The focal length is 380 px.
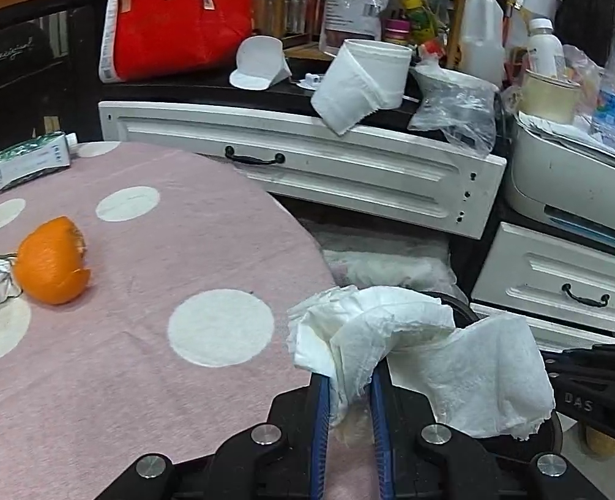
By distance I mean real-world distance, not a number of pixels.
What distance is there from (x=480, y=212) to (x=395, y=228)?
8.28 inches

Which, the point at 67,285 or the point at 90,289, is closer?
the point at 67,285

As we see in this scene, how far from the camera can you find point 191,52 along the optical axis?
57.6 centimetres

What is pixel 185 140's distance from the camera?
2.089 ft

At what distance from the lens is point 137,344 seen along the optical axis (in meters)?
0.219

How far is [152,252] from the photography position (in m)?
0.293

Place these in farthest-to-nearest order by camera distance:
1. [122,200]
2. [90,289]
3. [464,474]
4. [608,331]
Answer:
[608,331], [122,200], [90,289], [464,474]

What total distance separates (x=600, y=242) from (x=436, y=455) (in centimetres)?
63.1

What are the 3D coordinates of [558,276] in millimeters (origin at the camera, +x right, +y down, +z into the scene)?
(433, 43, 547)

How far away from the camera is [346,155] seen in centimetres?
55.8

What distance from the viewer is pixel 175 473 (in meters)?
0.065

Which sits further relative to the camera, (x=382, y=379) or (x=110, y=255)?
(x=110, y=255)

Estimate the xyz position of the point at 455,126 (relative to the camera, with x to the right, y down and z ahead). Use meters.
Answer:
(0.187, -0.163, 0.441)

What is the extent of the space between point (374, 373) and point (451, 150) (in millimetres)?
467

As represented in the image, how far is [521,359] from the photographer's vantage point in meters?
0.116

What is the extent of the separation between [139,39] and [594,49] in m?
0.925

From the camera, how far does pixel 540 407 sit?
0.355 feet

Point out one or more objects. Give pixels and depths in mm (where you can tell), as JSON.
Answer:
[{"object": "small green-and-white carton", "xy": [32, 163]}, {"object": "orange peel", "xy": [52, 261], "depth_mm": 228}, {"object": "pink polka-dot cloth", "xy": [118, 365], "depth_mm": 206}, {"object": "crumpled white paper tissue", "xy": [412, 352], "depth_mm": 119}]
